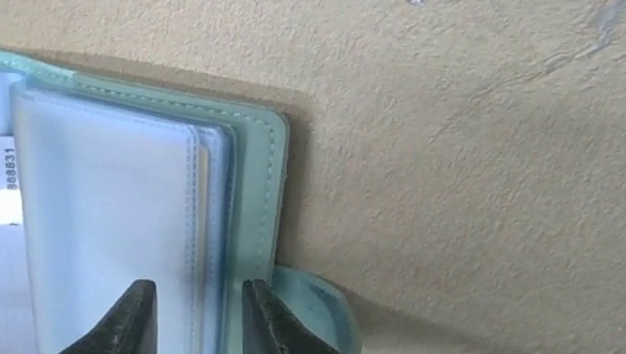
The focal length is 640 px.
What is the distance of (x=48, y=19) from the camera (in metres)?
0.161

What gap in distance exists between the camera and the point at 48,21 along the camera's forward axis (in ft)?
0.529

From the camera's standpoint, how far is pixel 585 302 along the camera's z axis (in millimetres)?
139

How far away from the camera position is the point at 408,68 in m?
0.136

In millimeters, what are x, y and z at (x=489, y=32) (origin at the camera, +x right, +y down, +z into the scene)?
(32, -27, 130)

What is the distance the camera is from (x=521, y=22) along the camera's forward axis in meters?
0.127

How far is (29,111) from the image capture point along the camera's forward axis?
15.4 cm

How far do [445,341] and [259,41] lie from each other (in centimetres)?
8.1

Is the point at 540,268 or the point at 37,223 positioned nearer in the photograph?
the point at 540,268

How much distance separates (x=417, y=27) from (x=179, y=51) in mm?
55

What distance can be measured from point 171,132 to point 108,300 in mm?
56

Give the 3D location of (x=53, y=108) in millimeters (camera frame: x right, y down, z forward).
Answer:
(-65, -17, 152)

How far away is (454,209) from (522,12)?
0.135 ft

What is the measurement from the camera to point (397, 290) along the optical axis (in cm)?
15.2

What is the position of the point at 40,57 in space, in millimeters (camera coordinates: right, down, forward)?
(-74, -33, 165)

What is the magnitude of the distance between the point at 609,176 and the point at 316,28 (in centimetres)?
6.4

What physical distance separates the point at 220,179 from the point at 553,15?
0.239 ft

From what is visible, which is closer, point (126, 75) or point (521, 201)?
point (521, 201)

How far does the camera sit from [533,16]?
0.126 m

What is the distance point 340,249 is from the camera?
0.505ft
